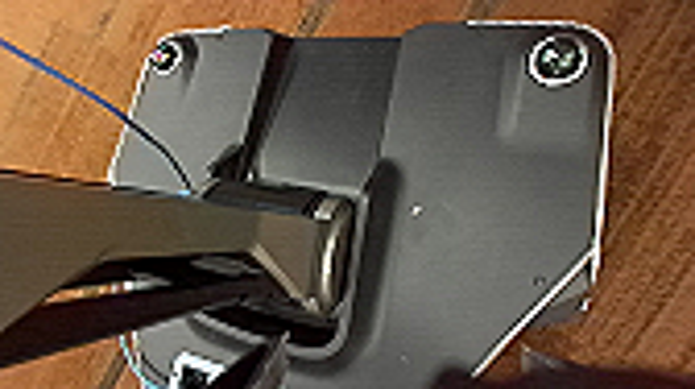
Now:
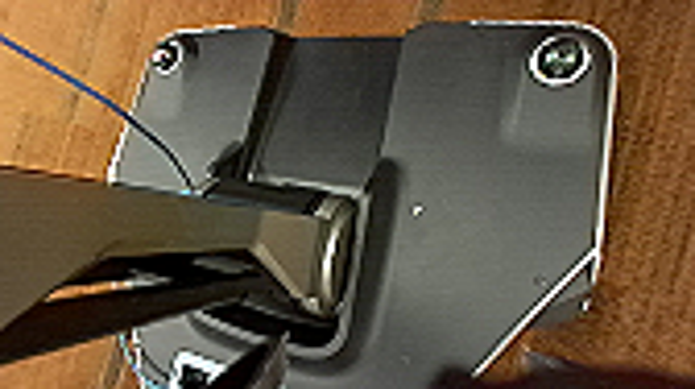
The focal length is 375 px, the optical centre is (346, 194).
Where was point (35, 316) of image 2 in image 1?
on the gripper
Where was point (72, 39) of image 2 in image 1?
out of view
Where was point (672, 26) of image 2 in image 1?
out of view
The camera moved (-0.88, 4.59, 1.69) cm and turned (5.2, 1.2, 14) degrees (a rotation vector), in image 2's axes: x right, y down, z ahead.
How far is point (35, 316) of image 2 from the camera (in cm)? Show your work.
In image 1: it moves with the camera, so can't triangulate
Depth by eye ≈ 16.2 cm
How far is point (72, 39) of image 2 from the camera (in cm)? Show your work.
In image 1: out of view, so can't triangulate
Depth by eye ≈ 106.0 cm
